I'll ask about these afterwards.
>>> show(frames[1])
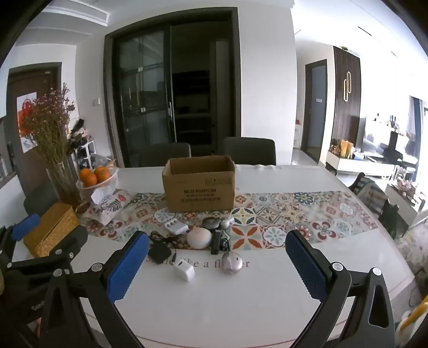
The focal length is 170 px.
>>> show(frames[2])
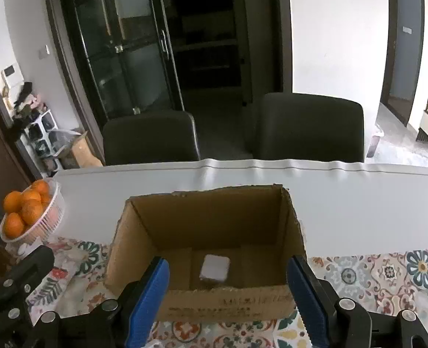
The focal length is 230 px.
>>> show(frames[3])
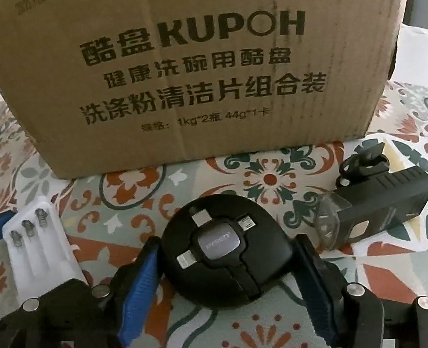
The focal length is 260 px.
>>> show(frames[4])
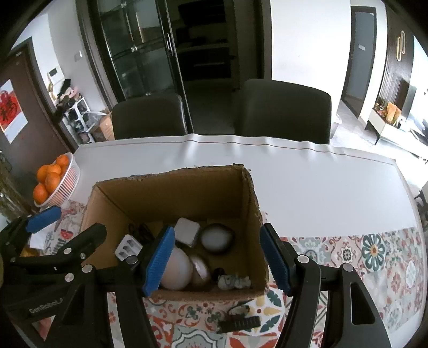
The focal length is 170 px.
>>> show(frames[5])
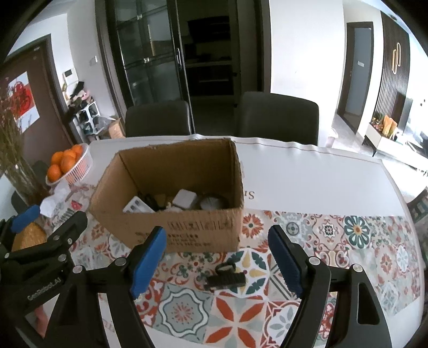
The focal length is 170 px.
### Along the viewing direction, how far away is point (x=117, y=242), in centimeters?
31.6 cm.

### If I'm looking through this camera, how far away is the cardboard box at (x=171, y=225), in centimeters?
20.3 cm.

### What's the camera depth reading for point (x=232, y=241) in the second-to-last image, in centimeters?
26.9 cm.

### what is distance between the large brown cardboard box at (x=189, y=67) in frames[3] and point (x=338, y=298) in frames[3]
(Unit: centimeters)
11.3 cm.

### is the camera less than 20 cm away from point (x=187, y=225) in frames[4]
No.

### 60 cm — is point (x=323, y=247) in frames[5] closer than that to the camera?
Yes.

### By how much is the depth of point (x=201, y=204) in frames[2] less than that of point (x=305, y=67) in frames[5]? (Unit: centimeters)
54.9 cm.

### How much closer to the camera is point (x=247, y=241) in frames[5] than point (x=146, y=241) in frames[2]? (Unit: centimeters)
6.1 cm.

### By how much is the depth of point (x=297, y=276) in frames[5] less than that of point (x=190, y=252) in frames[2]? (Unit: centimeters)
33.3 cm.

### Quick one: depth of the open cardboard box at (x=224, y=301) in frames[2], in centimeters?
22.0 cm.

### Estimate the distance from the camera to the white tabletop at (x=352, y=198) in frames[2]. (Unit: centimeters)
45.4 cm.

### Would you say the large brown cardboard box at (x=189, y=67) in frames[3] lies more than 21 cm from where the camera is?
No.

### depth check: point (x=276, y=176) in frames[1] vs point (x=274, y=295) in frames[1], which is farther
Point (x=276, y=176) in frames[1].

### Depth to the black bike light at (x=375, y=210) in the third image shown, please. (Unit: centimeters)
10.1 cm.

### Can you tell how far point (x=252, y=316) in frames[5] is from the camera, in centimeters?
20.3 cm.

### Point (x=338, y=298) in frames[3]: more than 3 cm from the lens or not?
Yes.

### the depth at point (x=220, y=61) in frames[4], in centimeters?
222.2 cm.

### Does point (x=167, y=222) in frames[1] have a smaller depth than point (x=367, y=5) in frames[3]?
No.

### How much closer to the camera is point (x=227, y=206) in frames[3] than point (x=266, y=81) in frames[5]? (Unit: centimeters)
93.0 cm.

